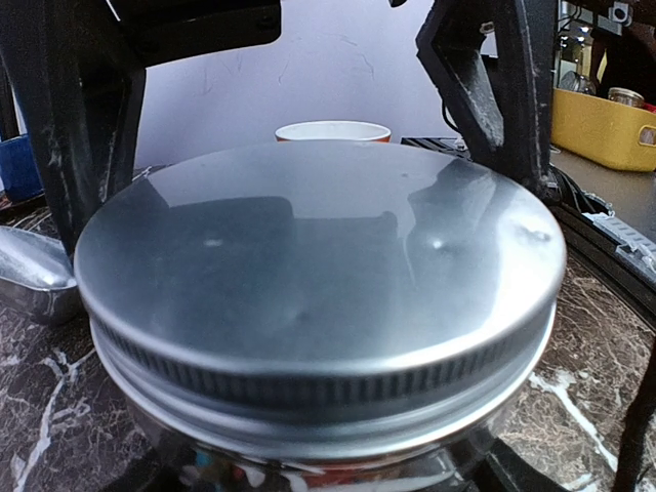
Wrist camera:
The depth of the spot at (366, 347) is 0.04 metres.
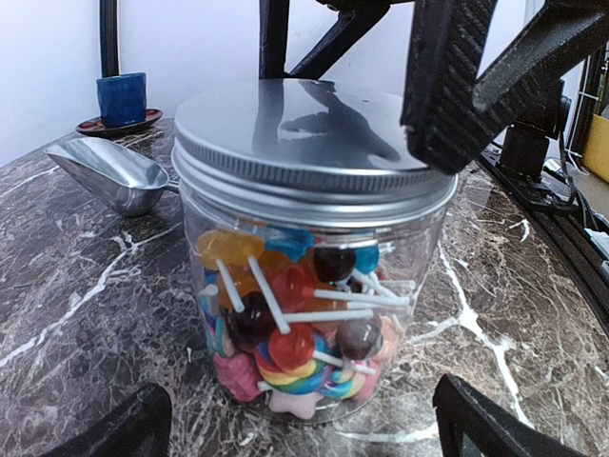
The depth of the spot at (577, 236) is 0.25 metres.
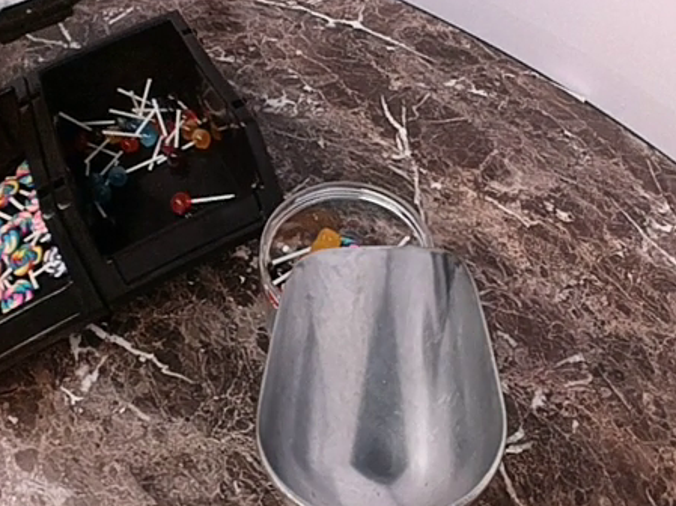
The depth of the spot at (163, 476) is 0.27 metres.
